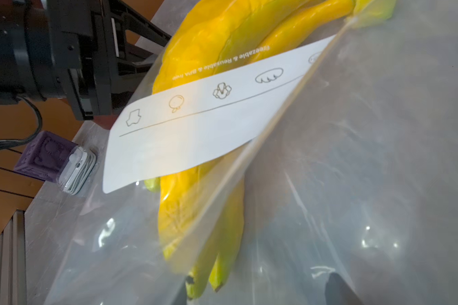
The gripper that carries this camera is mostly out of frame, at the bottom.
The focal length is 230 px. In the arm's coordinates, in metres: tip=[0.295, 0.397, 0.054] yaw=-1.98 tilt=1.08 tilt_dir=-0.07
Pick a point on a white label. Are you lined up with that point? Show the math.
White label: at (185, 125)
Where the gripper would land, going straight down: (295, 288)
Offset right in the image ≈ -0.033 m
Offset up in the image ≈ 0.074 m
Image right, in the arm's axes = (cos(yaw), sin(yaw)) = (cos(-1.98), sin(-1.98)) = (-0.398, -0.917)
Image up, in the arm's axes = (-sin(yaw), cos(yaw)) = (0.917, -0.398)
Move = offset right × image right + offset up × image up = -0.033 × (-0.398, -0.917) + 0.074 × (0.917, -0.398) = (0.081, 0.001) m
Target = tip + move = (0.295, 0.397) + (0.081, 0.001) = (0.376, 0.398) m
Length of the move = √(0.081² + 0.001²) = 0.081 m
Lined up (within 0.02 m)? 0.081 ≥ 0.02, so no
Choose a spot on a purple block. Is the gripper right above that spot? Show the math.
Purple block: at (44, 158)
Where the gripper would land, going straight down: (295, 288)
Offset right in the image ≈ -0.369 m
Offset up in the image ≈ 0.160 m
Image right, in the arm's axes = (cos(yaw), sin(yaw)) = (cos(-1.98), sin(-1.98)) = (-0.398, -0.917)
Image up, in the arm's axes = (-sin(yaw), cos(yaw)) = (0.917, -0.398)
Move = offset right × image right + offset up × image up = -0.369 × (-0.398, -0.917) + 0.160 × (0.917, -0.398) = (0.294, 0.275) m
Target = tip + move = (0.295, 0.397) + (0.294, 0.275) = (0.589, 0.672) m
Length of the move = √(0.294² + 0.275²) = 0.403 m
Lined up (within 0.02 m)? 0.403 ≥ 0.02, so no
